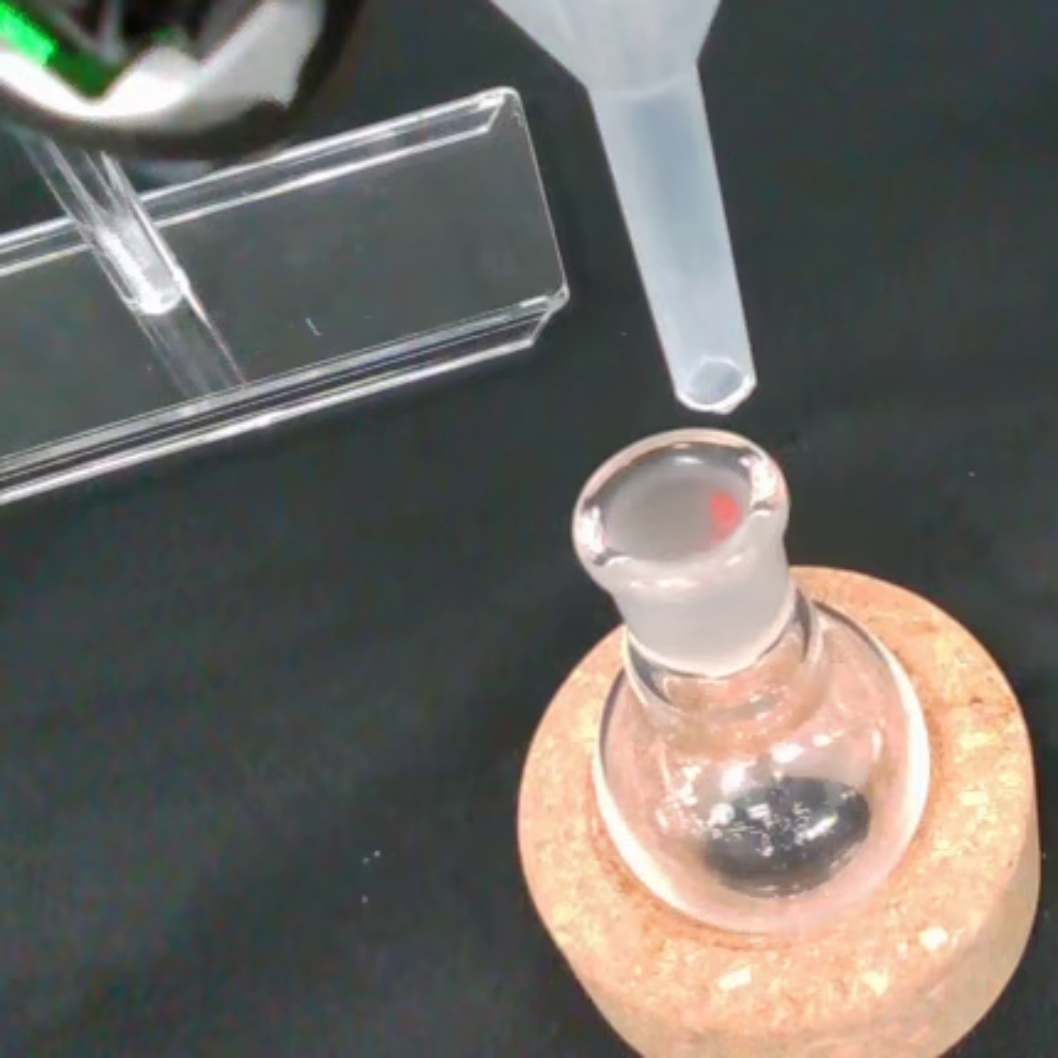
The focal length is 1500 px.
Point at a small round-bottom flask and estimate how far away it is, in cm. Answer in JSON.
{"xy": [763, 755], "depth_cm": 20.5}
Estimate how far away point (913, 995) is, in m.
0.20
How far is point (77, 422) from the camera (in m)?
0.36
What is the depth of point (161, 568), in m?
0.32
